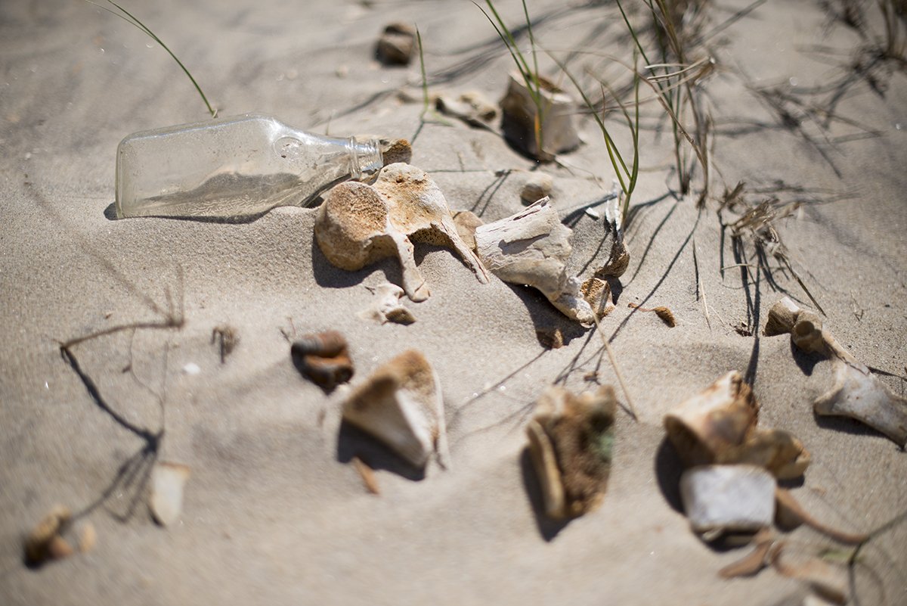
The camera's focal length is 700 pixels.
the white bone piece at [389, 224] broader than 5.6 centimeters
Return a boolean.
True
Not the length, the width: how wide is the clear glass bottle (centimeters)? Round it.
About 7 centimeters.
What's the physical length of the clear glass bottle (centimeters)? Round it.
About 18 centimeters.
